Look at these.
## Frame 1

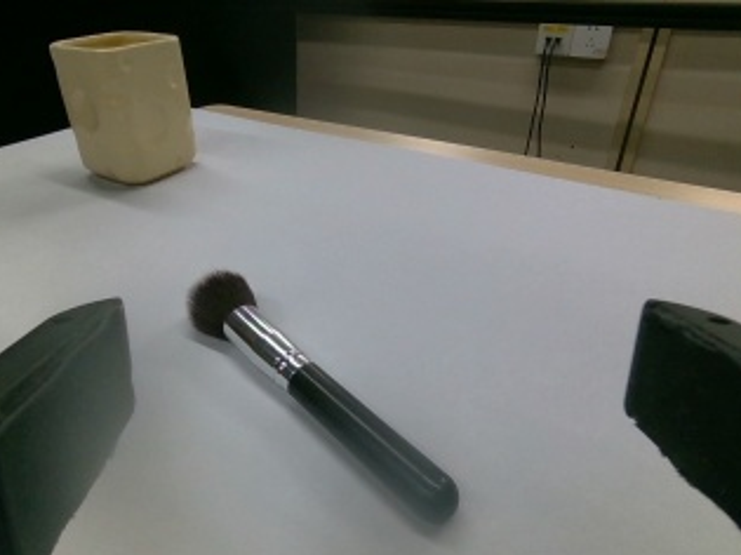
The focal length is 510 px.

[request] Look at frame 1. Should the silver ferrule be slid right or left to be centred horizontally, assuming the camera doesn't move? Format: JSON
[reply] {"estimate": "right"}
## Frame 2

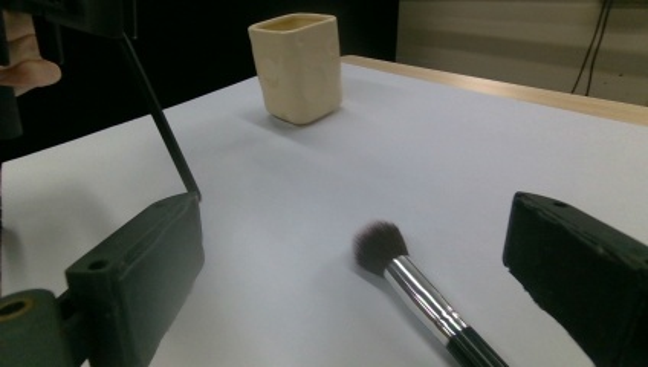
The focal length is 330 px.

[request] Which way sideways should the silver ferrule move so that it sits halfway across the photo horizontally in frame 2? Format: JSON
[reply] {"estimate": "left"}
